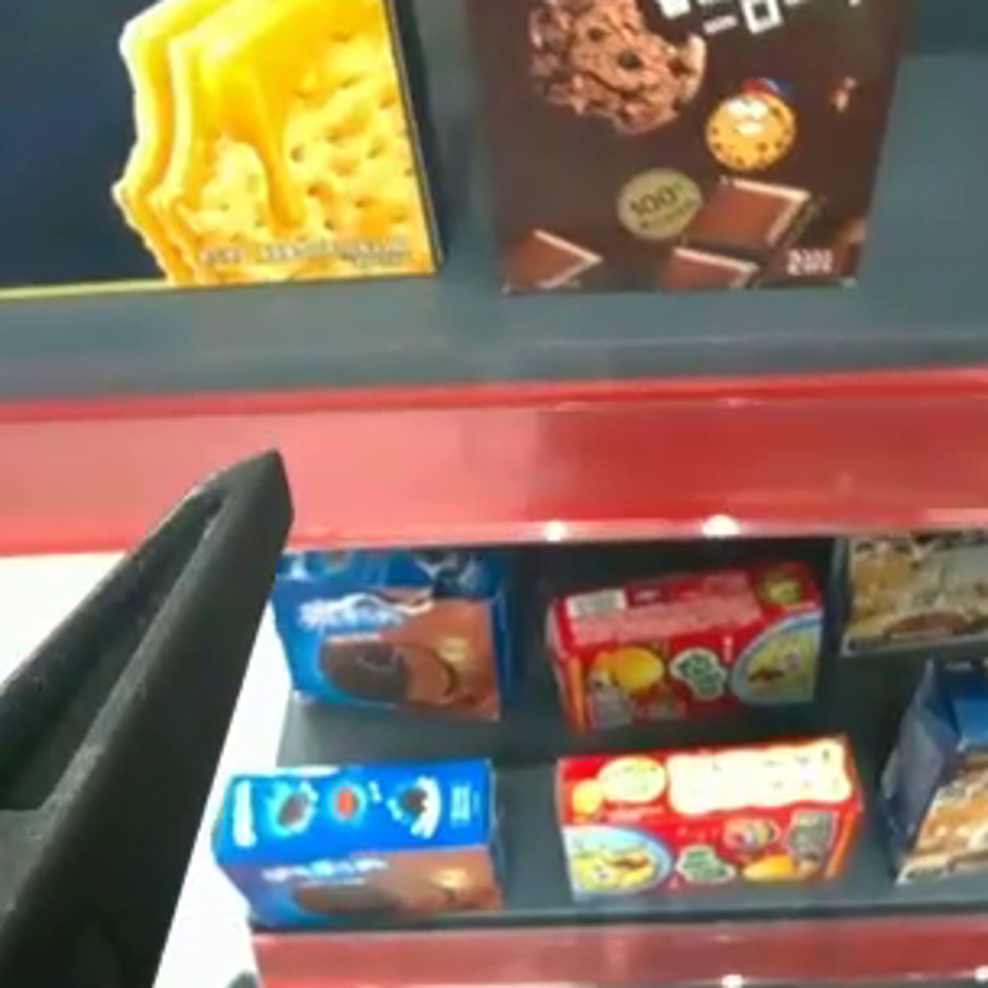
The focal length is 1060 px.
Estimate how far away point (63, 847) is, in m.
0.076
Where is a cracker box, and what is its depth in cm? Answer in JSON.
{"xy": [681, 817], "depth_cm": 52.2}
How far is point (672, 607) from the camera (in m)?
0.600
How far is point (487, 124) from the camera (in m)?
0.232
